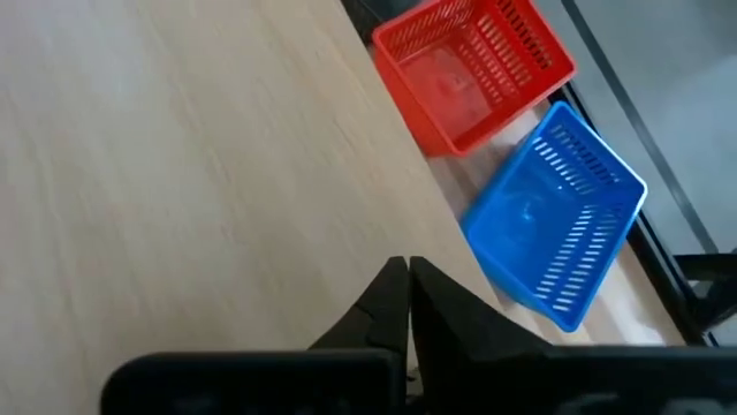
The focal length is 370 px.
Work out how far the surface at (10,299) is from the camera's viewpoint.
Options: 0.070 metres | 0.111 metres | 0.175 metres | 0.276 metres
0.111 metres
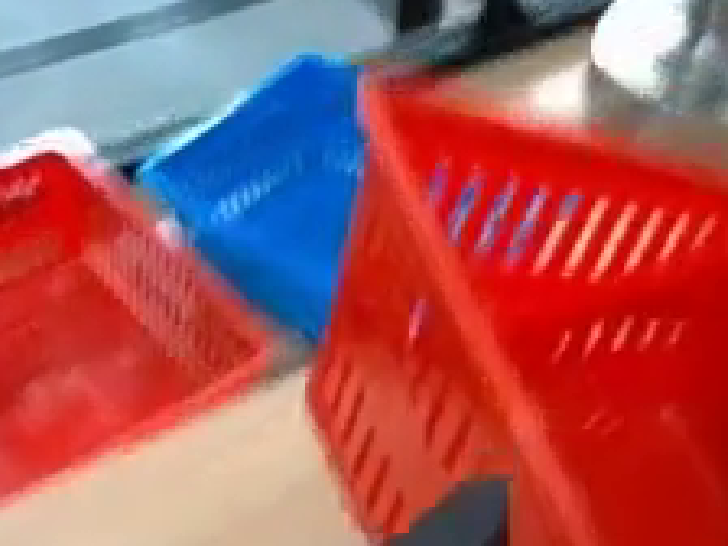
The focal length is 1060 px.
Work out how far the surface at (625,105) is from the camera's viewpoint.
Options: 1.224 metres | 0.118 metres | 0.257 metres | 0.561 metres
0.561 metres
